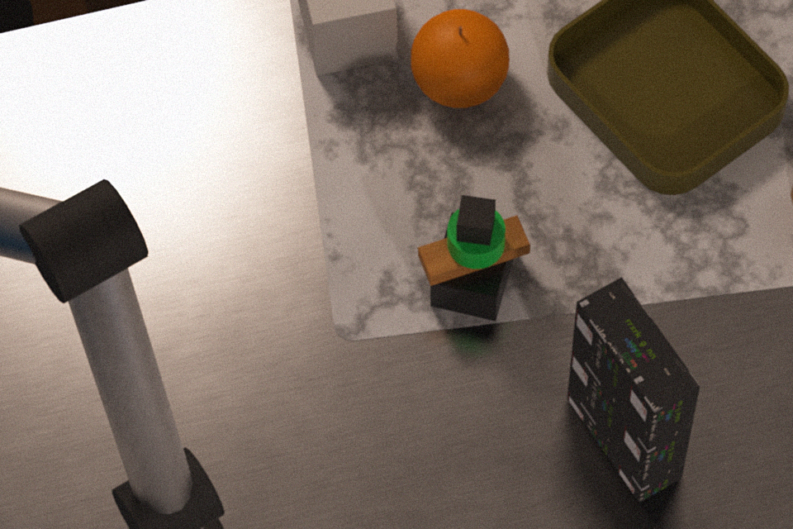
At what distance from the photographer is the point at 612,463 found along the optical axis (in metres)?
2.148

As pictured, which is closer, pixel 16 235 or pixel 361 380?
pixel 16 235

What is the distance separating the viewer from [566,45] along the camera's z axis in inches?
91.17

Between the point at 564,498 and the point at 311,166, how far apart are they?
1.144ft

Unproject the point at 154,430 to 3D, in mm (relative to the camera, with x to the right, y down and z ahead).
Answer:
(-163, 111, 1903)

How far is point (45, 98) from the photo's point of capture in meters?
2.304

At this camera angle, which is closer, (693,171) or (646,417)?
(646,417)

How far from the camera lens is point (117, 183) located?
226.7 centimetres

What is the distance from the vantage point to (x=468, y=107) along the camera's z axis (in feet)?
7.444

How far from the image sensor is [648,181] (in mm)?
2249

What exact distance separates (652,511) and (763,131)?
33.7 centimetres

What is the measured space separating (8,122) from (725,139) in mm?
580

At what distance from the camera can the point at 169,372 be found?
2.189 meters

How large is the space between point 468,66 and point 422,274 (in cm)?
16.8

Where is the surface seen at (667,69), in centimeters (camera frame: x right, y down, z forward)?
(22.1, -15.9, 230.6)

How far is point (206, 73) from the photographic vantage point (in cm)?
231.4

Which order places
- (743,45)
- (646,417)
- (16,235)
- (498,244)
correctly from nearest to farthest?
(16,235) < (646,417) < (498,244) < (743,45)
